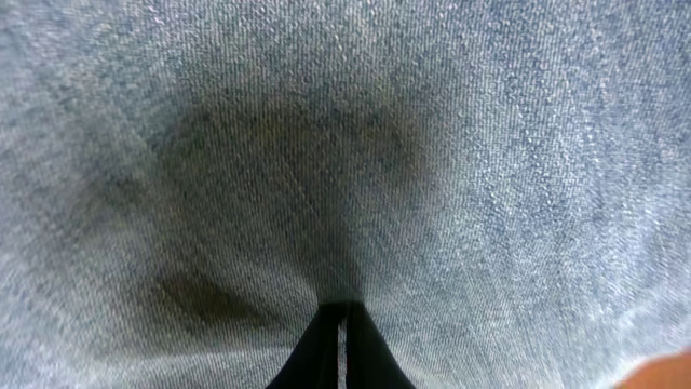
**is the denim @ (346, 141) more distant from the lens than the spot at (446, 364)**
No

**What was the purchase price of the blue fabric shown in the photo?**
The price of the blue fabric cannot be determined from the photo.

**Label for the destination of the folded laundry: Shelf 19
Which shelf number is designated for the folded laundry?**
The folded laundry is designated for shelf 19.

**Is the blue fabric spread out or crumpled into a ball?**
The blue fabric is spread out.

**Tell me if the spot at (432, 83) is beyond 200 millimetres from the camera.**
No

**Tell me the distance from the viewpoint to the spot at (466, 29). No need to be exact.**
70 millimetres

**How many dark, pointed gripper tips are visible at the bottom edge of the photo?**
Two tips

